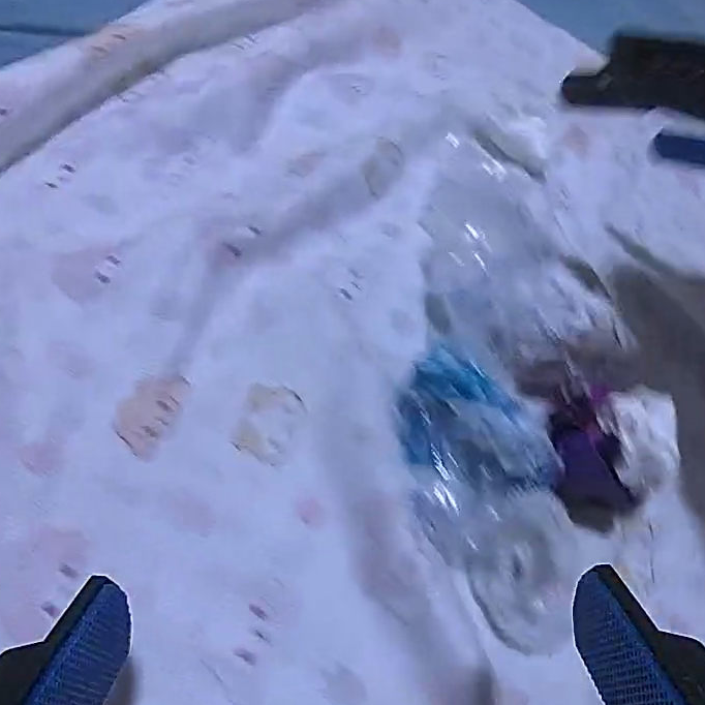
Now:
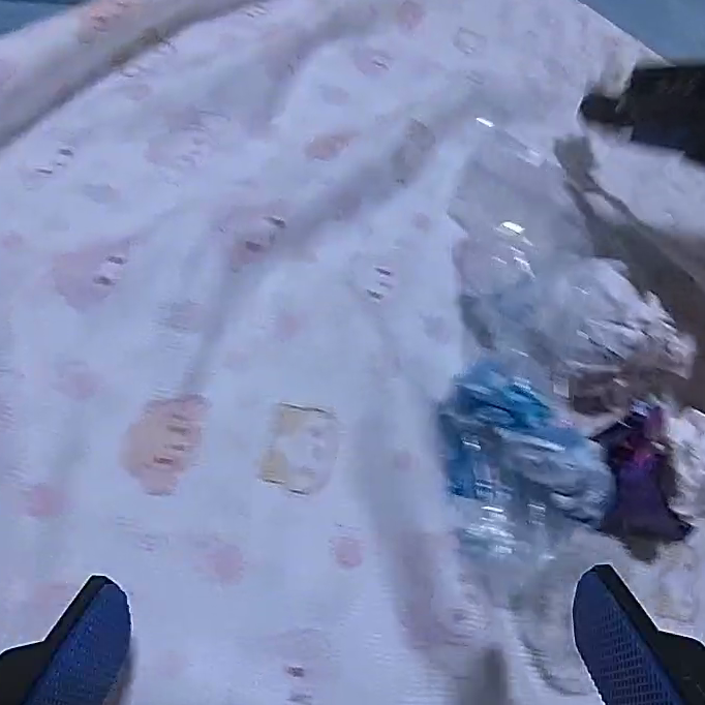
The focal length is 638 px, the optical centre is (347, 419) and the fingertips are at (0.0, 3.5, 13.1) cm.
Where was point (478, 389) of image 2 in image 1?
[429, 369]
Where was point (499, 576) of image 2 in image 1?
[452, 536]
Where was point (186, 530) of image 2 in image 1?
[166, 489]
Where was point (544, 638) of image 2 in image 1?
[493, 593]
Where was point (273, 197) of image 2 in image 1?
[254, 208]
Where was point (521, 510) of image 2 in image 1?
[471, 476]
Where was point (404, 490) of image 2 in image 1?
[364, 459]
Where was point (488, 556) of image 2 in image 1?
[441, 518]
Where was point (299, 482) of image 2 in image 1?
[268, 451]
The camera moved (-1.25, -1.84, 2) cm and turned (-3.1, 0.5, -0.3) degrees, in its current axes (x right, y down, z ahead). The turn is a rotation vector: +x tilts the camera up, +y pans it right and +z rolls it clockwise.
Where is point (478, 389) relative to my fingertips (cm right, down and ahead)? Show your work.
Same point in image 1: (429, 369)
Lens distortion: small
With the camera's turn undone = (429, 369) rotated by (3.1, -0.5, 0.3) degrees = (424, 335)
Disparity in x = 424 − 478 = -54 px
Pixels from centre = 424 − 347 = 77 px
Depth = (focal length × move right − pixels from centre × move ahead) ÷ disparity = (638 × (-1.25) − 77 × 2) ÷ (-54) = (-797.5 − 154) ÷ (-54) = -951.5 ÷ (-54) = 17.6 cm
Right of the camera = (x − centre x) × depth ÷ focal length = (478 − 347) × 17.6 ÷ 638 = 3.6 cm
Down from the camera = (y − centre y) × depth ÷ focal length = (389 − 419) × 17.6 ÷ 638 = -0.8 cm
Offset = (right, down, depth) − fingertips = (3.6, -0.8, 17.6) − (0.0, 3.5, 13.1) = (3.6, -4.3, 4.5) cm
If I closed now, would that point be between the fingertips? no
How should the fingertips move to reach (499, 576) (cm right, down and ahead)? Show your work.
Same point in image 1: (452, 536)
Lens distortion: small
With the camera's turn undone = (452, 536) rotated by (3.1, -0.5, 0.3) degrees = (445, 501)
Disparity in y = 501 − 576 = -75 px
Pixels from centre = 501 − 419 = 82 px
Depth = (focal length × move down − pixels from centre × move ahead) ÷ disparity = (638 × (-1.84) − 82 × 2) ÷ (-75) = (-1173.92 − 164) ÷ (-75) = -1337.92 ÷ (-75) = 17.8 cm
Right of the camera ≈ 4.4 cm
Down from the camera ≈ 4.5 cm
Offset = (right, down, depth) − fingertips = (4.4, 4.5, 17.8) − (0.0, 3.5, 13.1) = (4.4, 1.0, 4.7) cm
If I closed now, would that point be between the fingertips? no
